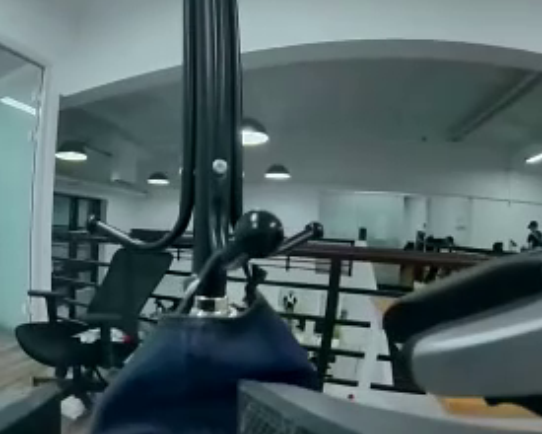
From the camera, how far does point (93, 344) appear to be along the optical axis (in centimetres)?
115.4

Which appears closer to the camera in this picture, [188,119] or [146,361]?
[146,361]

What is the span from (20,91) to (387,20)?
2.62 meters

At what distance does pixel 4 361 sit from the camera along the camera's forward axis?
54.35 inches

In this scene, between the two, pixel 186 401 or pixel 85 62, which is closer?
pixel 186 401

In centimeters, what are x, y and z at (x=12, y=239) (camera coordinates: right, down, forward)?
(-194.1, 15.9, 168.5)

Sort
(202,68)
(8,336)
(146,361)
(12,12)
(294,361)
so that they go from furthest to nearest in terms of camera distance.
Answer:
(8,336) > (12,12) > (202,68) > (294,361) > (146,361)

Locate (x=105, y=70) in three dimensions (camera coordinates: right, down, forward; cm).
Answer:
(-114.9, -115.3, 187.4)

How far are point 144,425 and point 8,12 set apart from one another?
2.61m

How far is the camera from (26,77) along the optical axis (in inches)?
67.36

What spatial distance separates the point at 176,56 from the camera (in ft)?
5.86

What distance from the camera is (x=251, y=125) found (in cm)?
317.7

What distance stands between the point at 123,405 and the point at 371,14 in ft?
6.80

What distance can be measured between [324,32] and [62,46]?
2023 mm

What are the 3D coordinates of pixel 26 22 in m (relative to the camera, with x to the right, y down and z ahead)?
(-1.646, -1.547, 1.488)

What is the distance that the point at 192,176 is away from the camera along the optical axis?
9.69 inches

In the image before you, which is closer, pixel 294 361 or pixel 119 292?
pixel 294 361

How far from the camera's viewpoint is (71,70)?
1.94 meters

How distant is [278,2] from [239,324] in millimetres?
2058

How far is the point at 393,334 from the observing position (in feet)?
0.58

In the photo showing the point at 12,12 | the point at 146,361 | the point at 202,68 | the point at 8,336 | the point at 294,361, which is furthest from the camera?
the point at 8,336

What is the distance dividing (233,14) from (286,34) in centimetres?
167.3

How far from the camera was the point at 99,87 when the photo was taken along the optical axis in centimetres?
190.5
